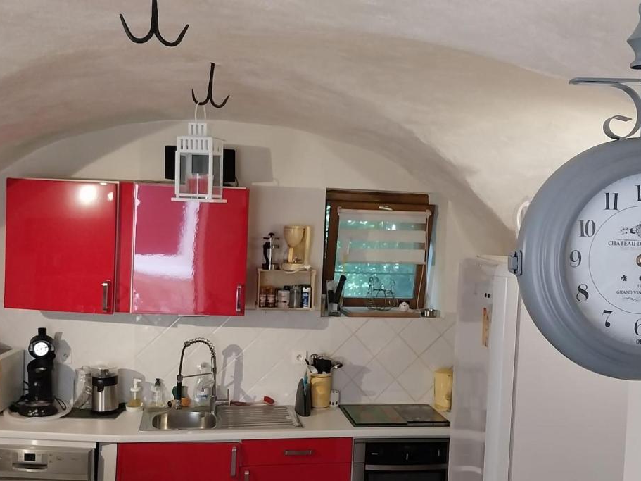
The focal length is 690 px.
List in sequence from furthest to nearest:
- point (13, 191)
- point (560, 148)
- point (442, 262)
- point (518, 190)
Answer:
point (442, 262) → point (13, 191) → point (518, 190) → point (560, 148)

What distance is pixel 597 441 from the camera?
2434 millimetres

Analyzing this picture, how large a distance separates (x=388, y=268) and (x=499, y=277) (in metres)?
1.76

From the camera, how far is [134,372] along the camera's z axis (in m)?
3.91

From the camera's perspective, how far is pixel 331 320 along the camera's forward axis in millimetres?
4050

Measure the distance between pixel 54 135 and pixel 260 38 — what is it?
199 centimetres

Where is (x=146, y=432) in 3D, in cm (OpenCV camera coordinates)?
(-86, 94, 340)

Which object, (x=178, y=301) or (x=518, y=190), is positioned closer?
(x=518, y=190)

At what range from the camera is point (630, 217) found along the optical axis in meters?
1.01

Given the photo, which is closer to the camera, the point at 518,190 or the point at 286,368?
the point at 518,190

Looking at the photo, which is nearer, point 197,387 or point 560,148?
point 560,148

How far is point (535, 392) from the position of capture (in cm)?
246

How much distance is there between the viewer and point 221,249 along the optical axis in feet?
11.8

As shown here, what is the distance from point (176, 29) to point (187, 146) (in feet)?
1.68

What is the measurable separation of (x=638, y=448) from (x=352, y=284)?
295 centimetres

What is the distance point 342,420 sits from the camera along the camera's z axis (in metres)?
3.74

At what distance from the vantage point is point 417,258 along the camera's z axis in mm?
4278

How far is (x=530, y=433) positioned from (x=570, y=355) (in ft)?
5.17

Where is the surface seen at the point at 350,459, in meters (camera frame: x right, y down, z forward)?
(0.15, 1.14, 3.58)

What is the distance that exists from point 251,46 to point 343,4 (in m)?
0.69

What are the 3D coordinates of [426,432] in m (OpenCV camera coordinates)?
(0.55, 1.00, 3.60)

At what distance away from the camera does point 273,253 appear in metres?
3.98

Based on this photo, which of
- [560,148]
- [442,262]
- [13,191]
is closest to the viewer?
[560,148]
